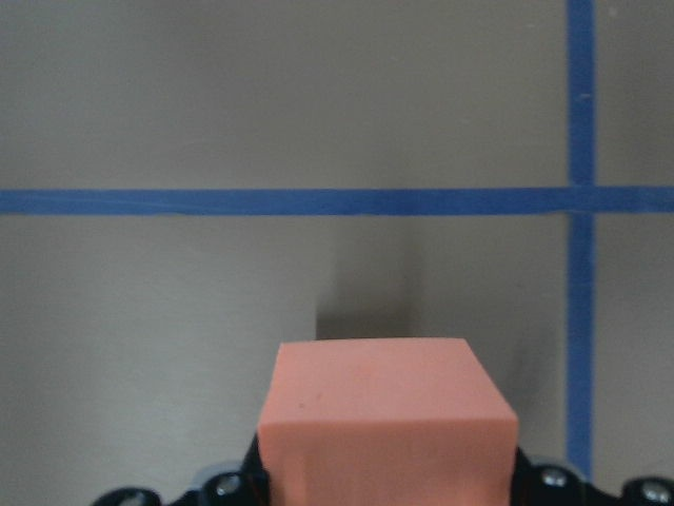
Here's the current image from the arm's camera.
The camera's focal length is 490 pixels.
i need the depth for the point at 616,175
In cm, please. 18.0 cm
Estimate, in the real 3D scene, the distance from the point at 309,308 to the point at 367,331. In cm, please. 2.4 cm
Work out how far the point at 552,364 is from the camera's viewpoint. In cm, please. 18.4 cm
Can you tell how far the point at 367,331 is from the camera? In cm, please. 18.8 cm
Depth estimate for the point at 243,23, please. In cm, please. 18.5 cm
